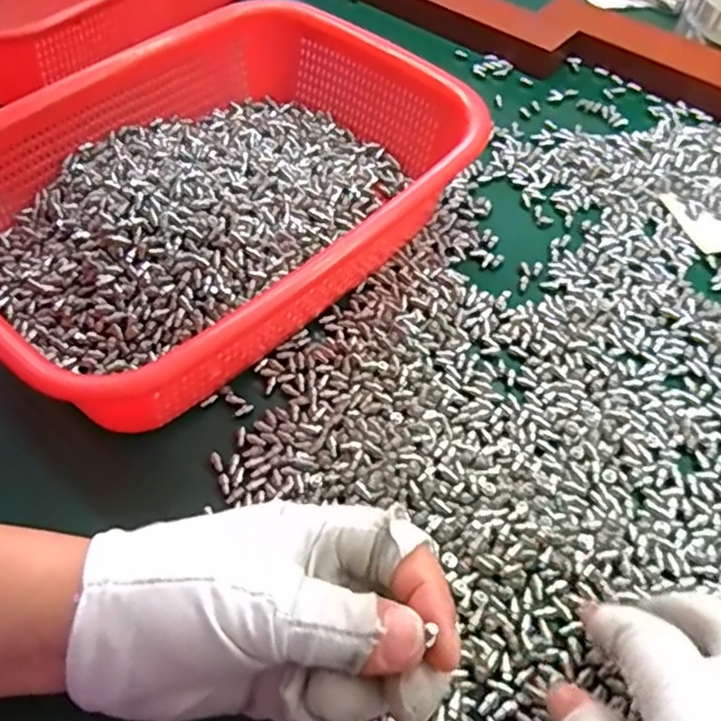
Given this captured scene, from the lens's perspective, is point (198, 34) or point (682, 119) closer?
point (198, 34)

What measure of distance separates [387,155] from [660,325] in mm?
189

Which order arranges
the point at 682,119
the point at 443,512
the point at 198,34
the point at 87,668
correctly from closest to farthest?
1. the point at 87,668
2. the point at 443,512
3. the point at 198,34
4. the point at 682,119

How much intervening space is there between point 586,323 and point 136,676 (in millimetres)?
281

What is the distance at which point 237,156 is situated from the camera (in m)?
0.398

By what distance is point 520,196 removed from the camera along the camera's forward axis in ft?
1.431

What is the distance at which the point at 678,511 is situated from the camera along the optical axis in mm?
324

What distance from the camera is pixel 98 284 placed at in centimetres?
33.2

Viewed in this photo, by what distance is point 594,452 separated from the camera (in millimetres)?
333

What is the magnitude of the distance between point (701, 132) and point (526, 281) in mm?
183

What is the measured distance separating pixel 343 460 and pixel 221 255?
0.123 m

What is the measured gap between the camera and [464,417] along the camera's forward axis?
1.117 ft

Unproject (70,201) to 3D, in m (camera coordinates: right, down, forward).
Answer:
(-0.168, -0.092, 0.366)

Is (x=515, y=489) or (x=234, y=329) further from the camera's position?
(x=515, y=489)

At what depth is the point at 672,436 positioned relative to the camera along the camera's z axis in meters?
0.345

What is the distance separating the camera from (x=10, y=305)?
0.343 m

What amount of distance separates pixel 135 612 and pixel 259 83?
1.227ft

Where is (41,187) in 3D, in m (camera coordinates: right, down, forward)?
(-0.191, -0.104, 0.377)

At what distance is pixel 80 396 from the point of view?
252 millimetres

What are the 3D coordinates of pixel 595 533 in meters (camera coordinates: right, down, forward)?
(0.099, 0.073, 0.312)

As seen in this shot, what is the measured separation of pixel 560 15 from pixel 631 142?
0.143 m

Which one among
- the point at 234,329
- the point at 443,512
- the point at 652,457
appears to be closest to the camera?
the point at 234,329

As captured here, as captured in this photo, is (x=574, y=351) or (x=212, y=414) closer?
(x=212, y=414)
